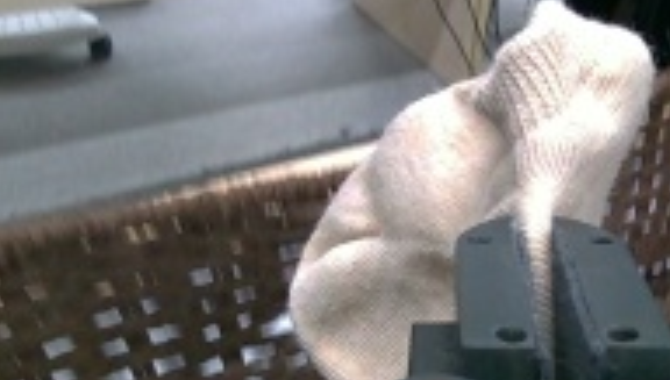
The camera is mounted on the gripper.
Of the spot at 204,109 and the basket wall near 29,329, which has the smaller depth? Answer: the basket wall near 29,329
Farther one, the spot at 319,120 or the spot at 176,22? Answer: the spot at 176,22
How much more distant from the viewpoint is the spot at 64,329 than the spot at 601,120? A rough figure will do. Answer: 4 inches
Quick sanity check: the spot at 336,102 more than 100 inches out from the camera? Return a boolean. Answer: false
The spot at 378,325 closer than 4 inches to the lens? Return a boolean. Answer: false
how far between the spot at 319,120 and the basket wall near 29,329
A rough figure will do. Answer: 56 inches
